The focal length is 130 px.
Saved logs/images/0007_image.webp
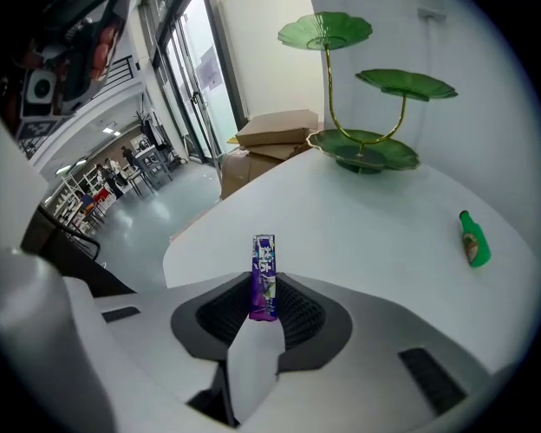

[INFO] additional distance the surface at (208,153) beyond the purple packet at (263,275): 206.9 centimetres
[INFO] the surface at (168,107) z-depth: 200.8 centimetres
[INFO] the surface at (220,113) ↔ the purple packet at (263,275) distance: 181.6 centimetres
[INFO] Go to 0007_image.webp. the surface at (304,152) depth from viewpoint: 33.1 centimetres
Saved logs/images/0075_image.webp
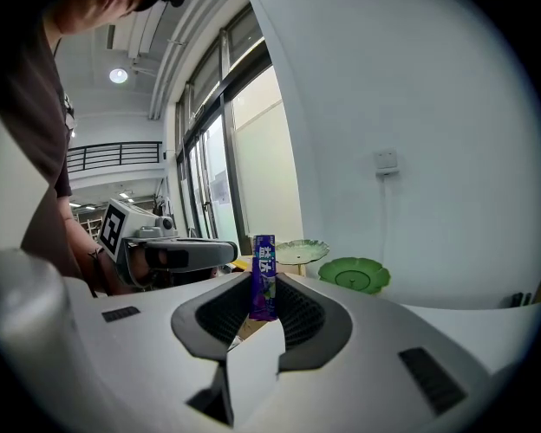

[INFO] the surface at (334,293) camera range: 6.5 centimetres
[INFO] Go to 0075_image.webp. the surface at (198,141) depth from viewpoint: 189.4 centimetres
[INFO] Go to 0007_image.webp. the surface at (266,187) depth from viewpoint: 24.8 centimetres
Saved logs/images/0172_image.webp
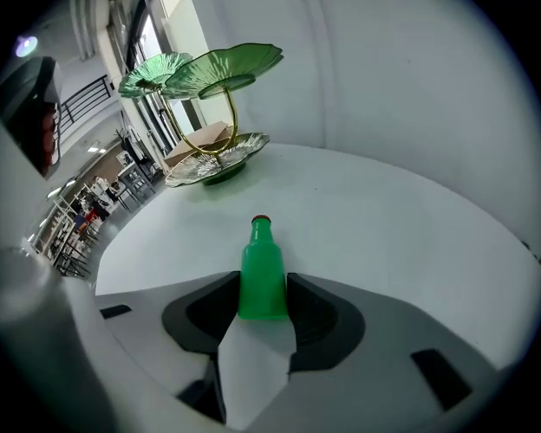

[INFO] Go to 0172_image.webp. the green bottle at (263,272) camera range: 9.3 centimetres
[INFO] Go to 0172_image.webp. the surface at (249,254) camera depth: 10.1 centimetres
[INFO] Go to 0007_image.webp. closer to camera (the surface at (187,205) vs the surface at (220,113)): the surface at (220,113)
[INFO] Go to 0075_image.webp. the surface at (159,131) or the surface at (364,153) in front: the surface at (364,153)
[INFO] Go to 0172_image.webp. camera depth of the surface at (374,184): 17.4 centimetres
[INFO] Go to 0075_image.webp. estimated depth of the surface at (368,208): 44.2 centimetres
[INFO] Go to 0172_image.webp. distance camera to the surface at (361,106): 20.9 centimetres
